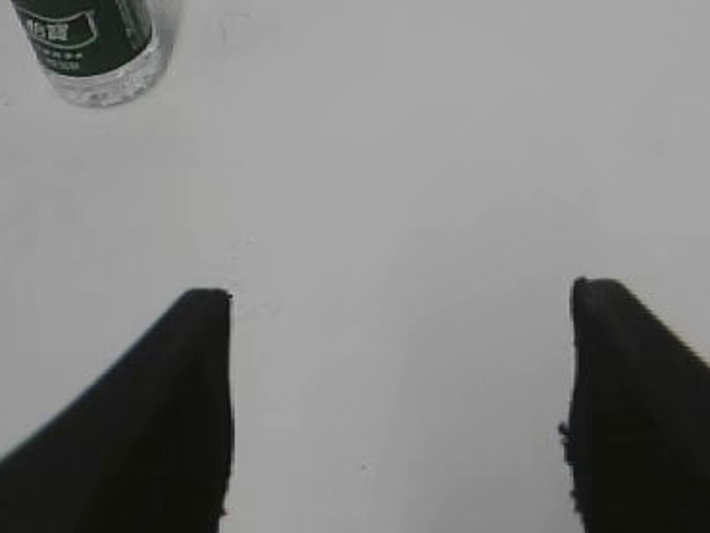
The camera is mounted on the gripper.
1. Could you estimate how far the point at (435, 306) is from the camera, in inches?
15.7
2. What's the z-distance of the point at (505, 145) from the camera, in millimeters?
447
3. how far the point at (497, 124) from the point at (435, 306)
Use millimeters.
109
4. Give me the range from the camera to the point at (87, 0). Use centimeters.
39.7
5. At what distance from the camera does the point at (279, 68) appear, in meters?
0.488
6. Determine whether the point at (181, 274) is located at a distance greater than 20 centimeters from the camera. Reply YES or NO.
YES
